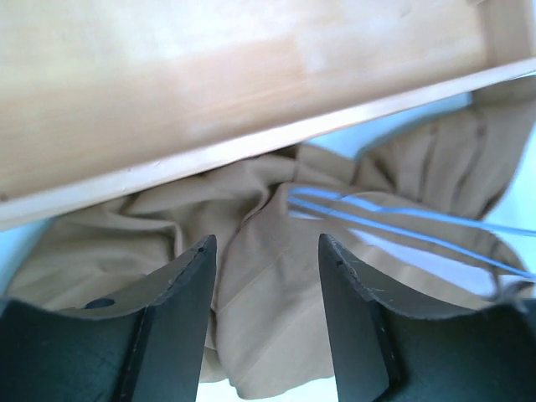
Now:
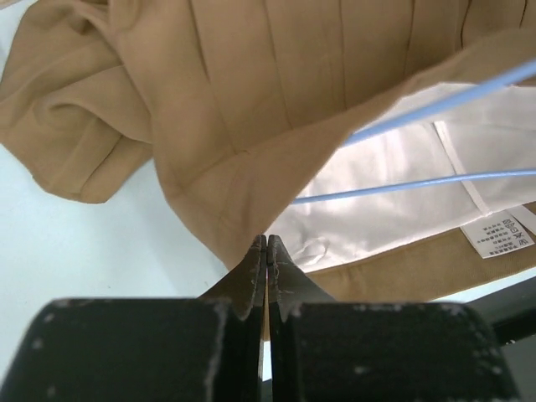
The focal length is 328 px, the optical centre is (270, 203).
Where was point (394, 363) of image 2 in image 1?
on the gripper
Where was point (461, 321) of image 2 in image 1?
on the gripper
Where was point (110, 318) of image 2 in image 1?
on the gripper
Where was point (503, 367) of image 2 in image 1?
on the gripper
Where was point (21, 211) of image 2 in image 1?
out of view
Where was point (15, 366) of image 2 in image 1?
on the gripper
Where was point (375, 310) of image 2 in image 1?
on the gripper
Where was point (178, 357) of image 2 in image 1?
on the gripper
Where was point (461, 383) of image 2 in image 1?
on the gripper
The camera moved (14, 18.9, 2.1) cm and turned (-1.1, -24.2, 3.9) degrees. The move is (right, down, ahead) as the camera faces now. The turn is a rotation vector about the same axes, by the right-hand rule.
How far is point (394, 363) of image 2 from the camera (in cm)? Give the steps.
In image 1: it moves with the camera, so can't triangulate
Depth by eye ≈ 3.1 cm
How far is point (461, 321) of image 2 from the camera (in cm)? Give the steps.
In image 1: it moves with the camera, so can't triangulate
Depth by eye ≈ 3.3 cm
